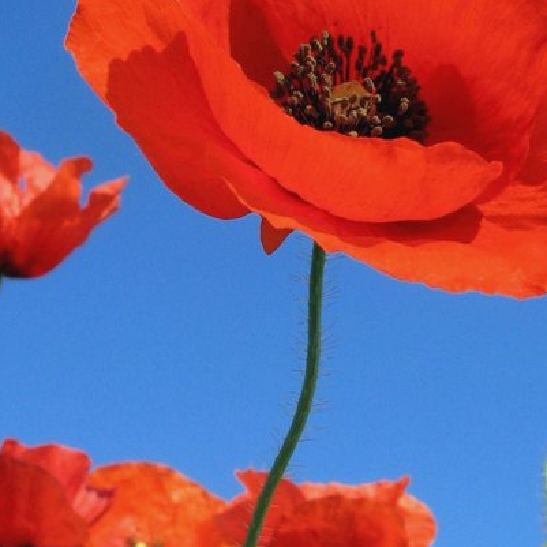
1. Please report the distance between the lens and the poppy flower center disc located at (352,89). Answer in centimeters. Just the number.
27.6
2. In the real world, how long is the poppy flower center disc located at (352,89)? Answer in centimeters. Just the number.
2.1
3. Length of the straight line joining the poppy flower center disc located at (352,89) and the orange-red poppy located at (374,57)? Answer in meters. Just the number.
0.006
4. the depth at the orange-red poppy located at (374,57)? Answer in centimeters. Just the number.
27.8
